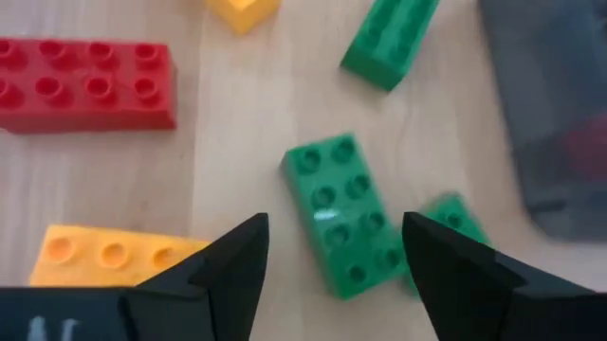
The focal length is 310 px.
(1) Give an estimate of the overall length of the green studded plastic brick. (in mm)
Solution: about 62 mm
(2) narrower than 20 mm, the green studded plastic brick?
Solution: no
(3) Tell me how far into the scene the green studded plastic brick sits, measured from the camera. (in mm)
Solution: about 123 mm
